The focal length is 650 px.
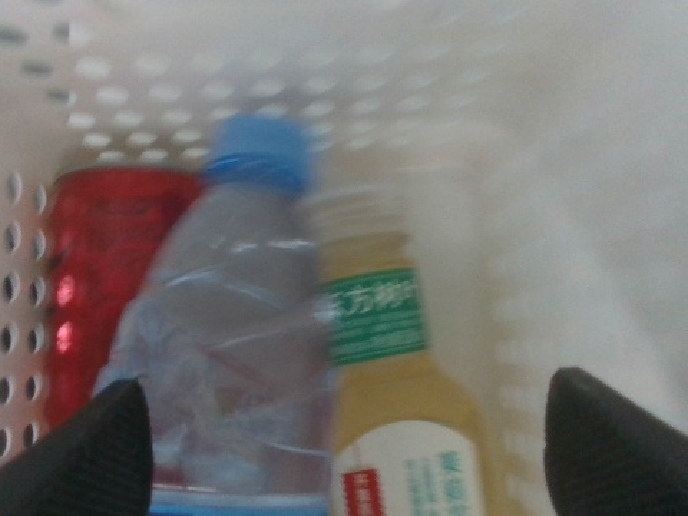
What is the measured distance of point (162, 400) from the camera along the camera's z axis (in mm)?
169

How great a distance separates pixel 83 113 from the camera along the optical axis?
0.684 feet

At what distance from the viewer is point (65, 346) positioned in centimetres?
21.0

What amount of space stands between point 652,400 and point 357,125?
0.509 feet

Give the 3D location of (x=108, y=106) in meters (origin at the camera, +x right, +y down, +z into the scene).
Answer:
(-0.075, -0.048, 0.206)

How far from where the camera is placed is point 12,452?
203 millimetres

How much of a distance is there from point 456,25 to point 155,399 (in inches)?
5.16

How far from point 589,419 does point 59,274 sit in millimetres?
176

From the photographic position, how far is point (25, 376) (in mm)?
210

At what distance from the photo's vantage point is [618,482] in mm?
95

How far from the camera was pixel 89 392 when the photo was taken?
20.7 cm

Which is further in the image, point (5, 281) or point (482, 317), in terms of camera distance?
point (482, 317)

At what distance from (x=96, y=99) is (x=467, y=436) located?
6.39 inches

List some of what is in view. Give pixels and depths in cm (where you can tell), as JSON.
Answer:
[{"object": "red soda can", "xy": [103, 288], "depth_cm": 21.0}, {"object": "bottles", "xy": [340, 459]}, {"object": "yellow tea bottle", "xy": [390, 374]}]

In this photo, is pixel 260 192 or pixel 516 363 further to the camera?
pixel 516 363

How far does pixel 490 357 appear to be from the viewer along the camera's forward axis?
0.257m

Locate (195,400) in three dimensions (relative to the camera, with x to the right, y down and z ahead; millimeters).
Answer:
(-39, 38, 170)

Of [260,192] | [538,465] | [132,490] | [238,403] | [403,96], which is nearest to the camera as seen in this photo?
[132,490]
